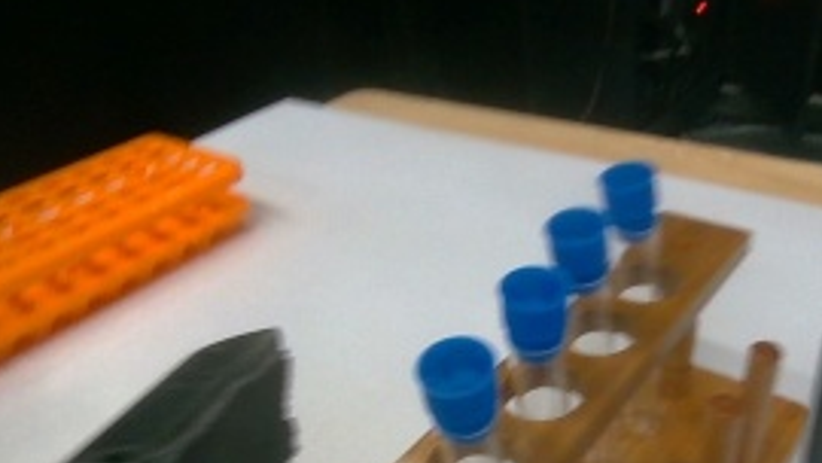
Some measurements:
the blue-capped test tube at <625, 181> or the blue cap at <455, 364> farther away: blue-capped test tube
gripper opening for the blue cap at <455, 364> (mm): 13
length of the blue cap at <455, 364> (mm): 21
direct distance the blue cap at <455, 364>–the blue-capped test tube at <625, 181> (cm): 8.4
